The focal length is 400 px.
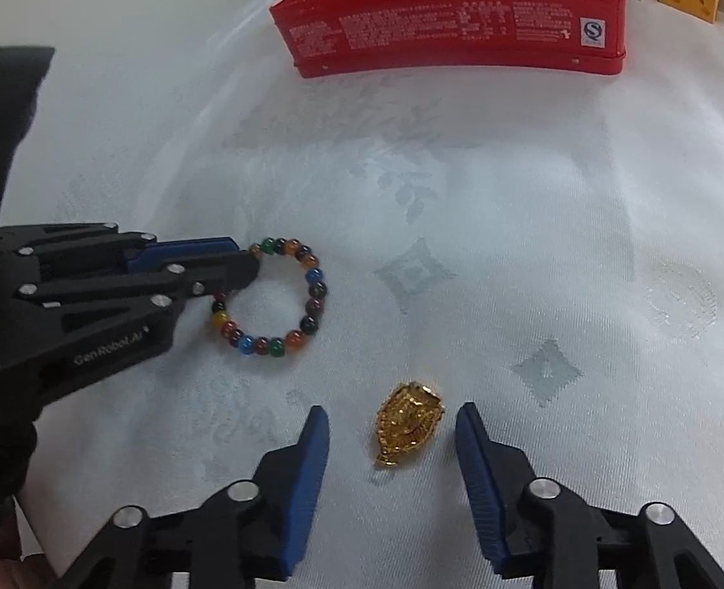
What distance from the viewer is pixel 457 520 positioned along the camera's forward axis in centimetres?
10.6

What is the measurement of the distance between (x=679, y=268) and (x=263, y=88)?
33.1 cm

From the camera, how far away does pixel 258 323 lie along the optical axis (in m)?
0.172

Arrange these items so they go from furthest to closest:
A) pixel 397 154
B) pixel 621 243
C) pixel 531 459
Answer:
pixel 397 154
pixel 621 243
pixel 531 459

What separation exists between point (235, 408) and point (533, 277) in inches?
5.08

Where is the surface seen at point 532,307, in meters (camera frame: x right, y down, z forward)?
(0.061, 0.004, 0.134)

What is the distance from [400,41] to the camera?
233mm

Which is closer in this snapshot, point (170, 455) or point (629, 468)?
point (629, 468)

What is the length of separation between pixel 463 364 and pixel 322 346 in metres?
0.055

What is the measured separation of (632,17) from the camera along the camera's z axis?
220 millimetres

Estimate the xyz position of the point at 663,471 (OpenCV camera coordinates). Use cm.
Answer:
(9.3, 5.5, 8.8)

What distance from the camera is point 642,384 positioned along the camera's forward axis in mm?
105

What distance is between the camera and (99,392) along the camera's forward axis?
19.0 cm

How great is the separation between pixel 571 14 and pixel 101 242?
278 mm

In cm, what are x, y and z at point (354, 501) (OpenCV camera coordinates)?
(-0.3, 6.8, 12.0)

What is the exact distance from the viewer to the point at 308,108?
0.259 m

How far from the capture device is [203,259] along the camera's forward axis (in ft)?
0.542

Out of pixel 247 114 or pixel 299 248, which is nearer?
pixel 299 248

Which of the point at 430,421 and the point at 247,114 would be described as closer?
the point at 430,421

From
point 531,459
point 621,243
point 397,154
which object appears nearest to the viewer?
point 531,459

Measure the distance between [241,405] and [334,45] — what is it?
0.252 meters

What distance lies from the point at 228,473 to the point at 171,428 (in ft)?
0.134

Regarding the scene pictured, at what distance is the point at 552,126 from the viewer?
0.177m
